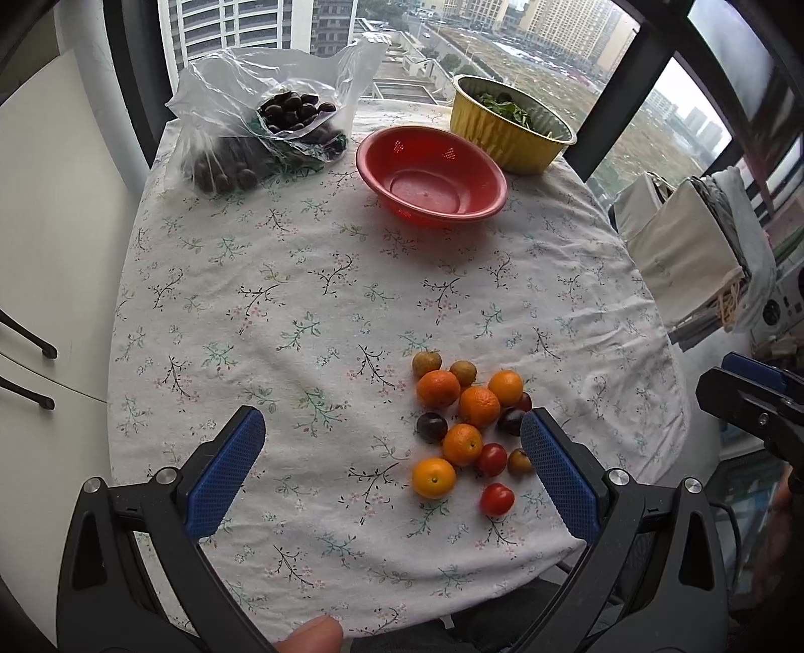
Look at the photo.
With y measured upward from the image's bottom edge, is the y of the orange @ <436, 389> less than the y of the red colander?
Yes
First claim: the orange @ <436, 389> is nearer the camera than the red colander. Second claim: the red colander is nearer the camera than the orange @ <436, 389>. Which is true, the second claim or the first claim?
The first claim
